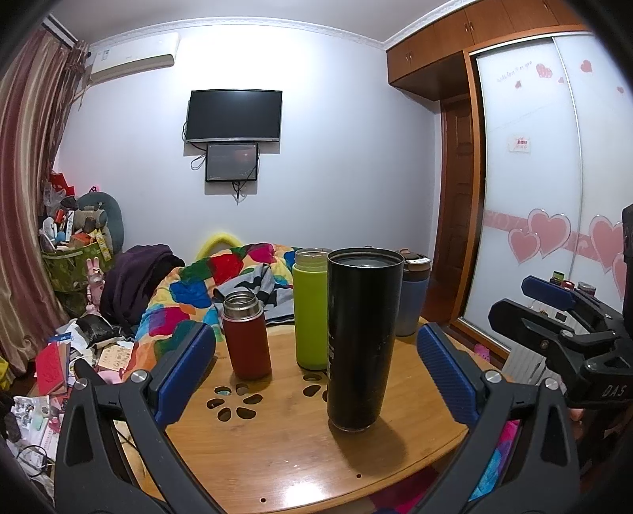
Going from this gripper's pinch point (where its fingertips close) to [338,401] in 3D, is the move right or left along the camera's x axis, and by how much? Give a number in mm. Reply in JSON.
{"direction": "right", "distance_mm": 22}

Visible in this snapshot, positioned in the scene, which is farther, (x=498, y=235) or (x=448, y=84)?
(x=448, y=84)

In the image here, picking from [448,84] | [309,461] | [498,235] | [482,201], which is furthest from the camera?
[448,84]

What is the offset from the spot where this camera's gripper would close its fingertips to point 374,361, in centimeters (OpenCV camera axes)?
(5.0, 5.3, 6.3)

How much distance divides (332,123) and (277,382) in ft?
7.093

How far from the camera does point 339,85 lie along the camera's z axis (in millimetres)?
1862

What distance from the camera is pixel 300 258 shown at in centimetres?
31.8

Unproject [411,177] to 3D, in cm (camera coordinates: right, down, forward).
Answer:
(104.9, -91.0, 244.1)

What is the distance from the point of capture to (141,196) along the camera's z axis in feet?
4.950

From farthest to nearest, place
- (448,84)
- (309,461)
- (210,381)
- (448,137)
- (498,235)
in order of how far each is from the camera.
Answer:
(448,137) > (448,84) > (498,235) > (210,381) > (309,461)

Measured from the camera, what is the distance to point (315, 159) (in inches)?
78.41

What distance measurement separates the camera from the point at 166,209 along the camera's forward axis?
64.06 inches

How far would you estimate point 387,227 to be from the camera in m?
2.482

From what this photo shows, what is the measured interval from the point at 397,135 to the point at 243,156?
1603 mm

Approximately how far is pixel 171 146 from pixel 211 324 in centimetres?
158.1

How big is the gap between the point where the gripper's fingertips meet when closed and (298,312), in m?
0.209

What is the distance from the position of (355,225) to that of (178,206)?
1599 mm

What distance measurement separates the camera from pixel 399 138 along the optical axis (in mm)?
2259

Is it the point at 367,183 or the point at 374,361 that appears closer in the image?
the point at 374,361

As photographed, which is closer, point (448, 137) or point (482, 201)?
point (482, 201)

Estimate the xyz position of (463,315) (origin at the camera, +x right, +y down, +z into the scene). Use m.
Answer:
(1.125, 0.424, 1.591)

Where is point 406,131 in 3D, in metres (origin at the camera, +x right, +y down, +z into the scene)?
(0.983, -1.413, 2.269)

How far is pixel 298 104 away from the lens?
178.9 cm

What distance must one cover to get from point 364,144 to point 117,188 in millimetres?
2247

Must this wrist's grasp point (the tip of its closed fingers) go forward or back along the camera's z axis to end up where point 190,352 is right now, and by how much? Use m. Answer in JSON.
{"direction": "back", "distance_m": 0.042}

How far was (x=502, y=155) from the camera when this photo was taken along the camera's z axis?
1160 mm

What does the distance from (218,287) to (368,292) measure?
70.7 centimetres
